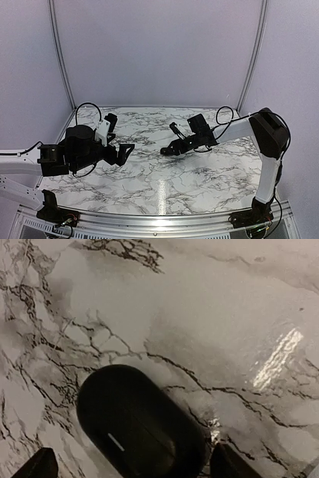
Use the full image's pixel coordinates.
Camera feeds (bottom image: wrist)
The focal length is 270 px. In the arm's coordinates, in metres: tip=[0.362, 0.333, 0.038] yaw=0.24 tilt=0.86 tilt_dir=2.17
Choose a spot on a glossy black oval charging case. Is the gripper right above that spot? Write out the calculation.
Glossy black oval charging case: pixel (142, 430)
Going straight down, the gripper lands at: (136, 460)
Error right in the picture ≈ 0.003 m
Error up in the picture ≈ 0.013 m
Picture right, in the arm's axes = (cos(yaw), sin(yaw)) = (cos(0.24), sin(0.24)) = (0.971, 0.238)
Picture up, in the arm's axes = (-sin(yaw), cos(yaw)) = (-0.238, 0.971)
Move = error right × picture right + error up × picture up = 0.003 × (0.971, 0.238) + 0.013 × (-0.238, 0.971) = (0.000, 0.013) m
Target = tip + move = (0.362, 0.333) + (0.000, 0.013) = (0.362, 0.346) m
Length of the move = √(0.000² + 0.013²) = 0.013 m
Lined up (within 0.02 m)? 0.013 < 0.02, so yes
